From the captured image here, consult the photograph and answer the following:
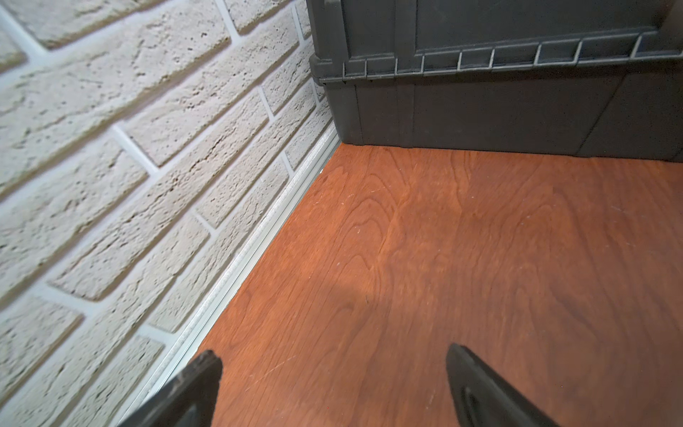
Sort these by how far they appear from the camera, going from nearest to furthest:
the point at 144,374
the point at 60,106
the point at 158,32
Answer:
1. the point at 60,106
2. the point at 158,32
3. the point at 144,374

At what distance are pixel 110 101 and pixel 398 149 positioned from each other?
30.3 cm

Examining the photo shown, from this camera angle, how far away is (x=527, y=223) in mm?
232

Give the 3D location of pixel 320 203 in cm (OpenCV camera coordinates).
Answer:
(-2.3, -1.7, 31.3)

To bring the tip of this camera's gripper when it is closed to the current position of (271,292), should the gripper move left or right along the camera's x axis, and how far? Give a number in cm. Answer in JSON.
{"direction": "left", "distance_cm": 7.1}

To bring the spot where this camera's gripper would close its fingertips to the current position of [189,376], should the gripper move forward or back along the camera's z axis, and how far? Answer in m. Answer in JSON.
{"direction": "back", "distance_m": 0.021}

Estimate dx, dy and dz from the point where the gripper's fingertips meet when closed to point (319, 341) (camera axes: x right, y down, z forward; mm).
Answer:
(-16, 54, 119)

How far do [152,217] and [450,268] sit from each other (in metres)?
0.29

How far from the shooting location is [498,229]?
23.5cm

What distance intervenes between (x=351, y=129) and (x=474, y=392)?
12.48 inches

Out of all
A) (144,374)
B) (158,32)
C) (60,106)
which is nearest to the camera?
(60,106)

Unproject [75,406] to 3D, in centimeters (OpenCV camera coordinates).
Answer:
(-23.6, 15.9, 21.3)

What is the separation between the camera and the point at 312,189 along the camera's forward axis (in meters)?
0.33

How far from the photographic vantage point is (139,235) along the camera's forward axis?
0.746ft

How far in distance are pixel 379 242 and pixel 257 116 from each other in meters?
0.22

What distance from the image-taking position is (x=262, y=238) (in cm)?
35.8

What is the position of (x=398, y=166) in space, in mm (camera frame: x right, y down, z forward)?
(81, -63, 318)

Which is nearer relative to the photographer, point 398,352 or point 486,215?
point 398,352

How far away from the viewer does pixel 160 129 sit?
0.22 meters

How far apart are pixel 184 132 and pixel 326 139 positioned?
261mm

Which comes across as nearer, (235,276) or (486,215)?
(486,215)

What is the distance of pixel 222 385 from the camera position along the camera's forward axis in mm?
211

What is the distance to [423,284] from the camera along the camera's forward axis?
0.728 feet

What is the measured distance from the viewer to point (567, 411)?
15.2cm

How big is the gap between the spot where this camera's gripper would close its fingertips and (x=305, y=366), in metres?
0.13

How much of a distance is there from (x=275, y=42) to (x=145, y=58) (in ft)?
0.55

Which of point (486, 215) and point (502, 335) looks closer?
point (502, 335)
